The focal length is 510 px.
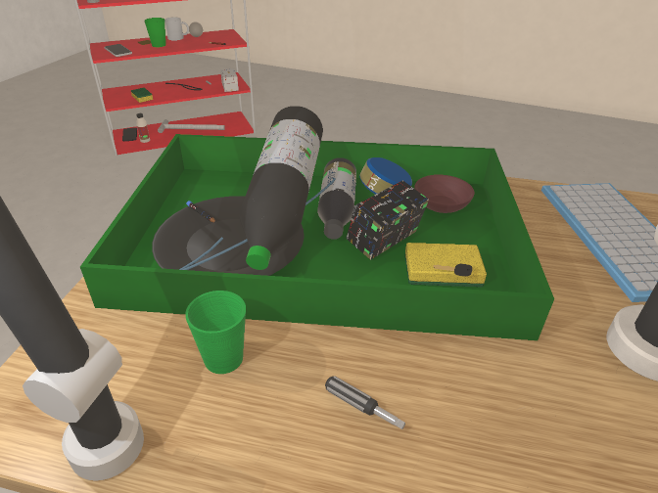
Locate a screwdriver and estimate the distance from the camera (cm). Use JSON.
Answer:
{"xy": [359, 400], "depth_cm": 56.7}

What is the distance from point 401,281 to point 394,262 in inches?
1.71

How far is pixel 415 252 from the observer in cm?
76.2

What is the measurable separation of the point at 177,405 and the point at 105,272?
0.206 meters

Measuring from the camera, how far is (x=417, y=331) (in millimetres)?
673

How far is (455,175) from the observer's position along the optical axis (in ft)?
3.176

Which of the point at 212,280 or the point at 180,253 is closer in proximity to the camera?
the point at 212,280

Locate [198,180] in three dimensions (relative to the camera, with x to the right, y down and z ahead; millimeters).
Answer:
(-253, -128, 969)

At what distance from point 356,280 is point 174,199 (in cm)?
38.8

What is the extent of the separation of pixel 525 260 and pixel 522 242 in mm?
31

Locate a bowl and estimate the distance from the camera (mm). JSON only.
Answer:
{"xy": [445, 193], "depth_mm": 933}

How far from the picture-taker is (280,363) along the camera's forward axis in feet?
2.058

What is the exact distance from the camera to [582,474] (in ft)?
1.720

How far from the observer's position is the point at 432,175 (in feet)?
3.053

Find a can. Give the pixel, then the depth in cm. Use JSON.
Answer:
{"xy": [382, 174], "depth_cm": 81.8}

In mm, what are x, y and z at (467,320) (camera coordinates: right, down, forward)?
(177, 95, 654)

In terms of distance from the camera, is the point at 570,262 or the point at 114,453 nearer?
the point at 114,453

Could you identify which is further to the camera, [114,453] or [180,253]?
[180,253]

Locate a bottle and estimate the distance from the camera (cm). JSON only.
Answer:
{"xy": [280, 183], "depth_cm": 70.4}

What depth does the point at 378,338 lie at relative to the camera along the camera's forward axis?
2.175ft

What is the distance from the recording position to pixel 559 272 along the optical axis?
2.551ft
